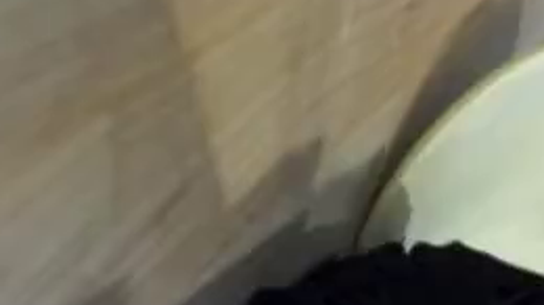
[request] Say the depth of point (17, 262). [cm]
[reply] 8.3 cm
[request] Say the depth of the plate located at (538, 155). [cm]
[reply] 21.1 cm
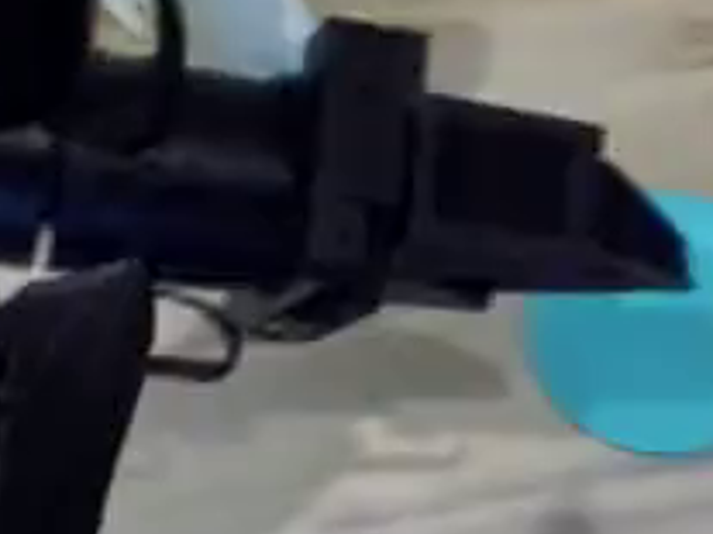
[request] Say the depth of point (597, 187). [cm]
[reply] 31.8 cm
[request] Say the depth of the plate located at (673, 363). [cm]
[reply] 52.5 cm
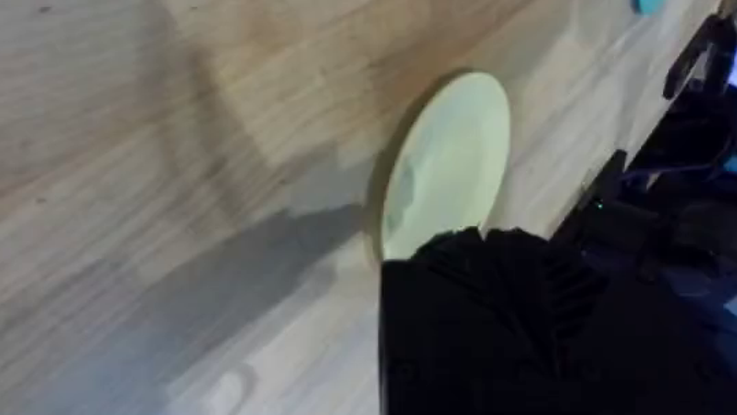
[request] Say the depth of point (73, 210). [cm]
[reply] 12.1 cm
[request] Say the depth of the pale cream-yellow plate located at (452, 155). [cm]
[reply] 26.0 cm
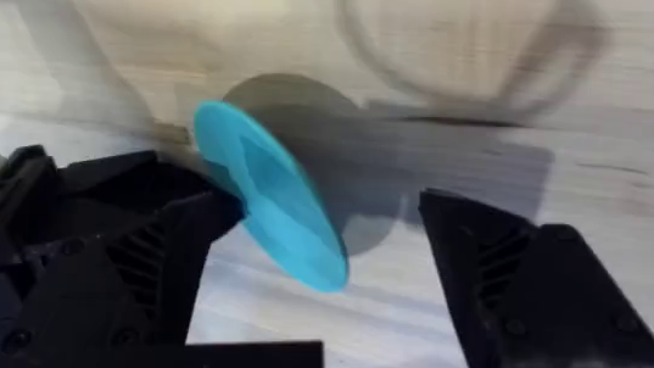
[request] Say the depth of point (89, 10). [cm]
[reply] 24.7 cm
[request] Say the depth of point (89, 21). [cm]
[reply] 25.1 cm
